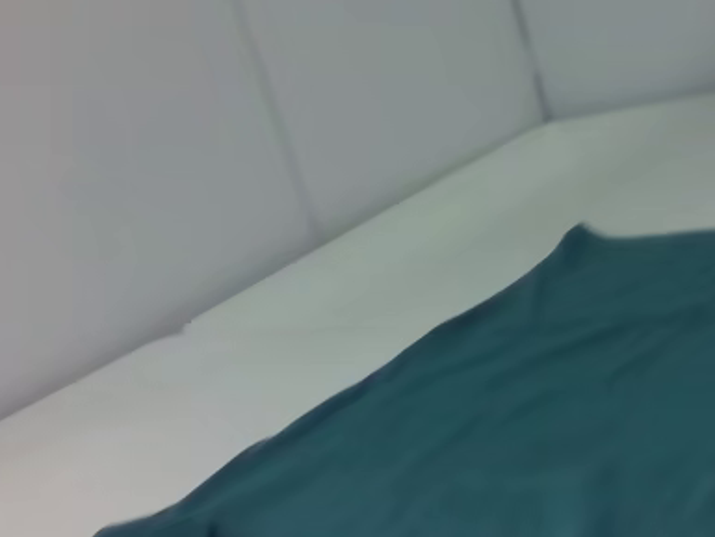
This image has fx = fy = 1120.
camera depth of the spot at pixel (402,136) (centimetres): 126
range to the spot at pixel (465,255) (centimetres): 95
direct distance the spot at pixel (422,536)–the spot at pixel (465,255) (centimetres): 47
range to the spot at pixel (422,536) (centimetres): 50
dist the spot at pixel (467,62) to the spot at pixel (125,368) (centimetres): 57
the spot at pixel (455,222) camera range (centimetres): 108
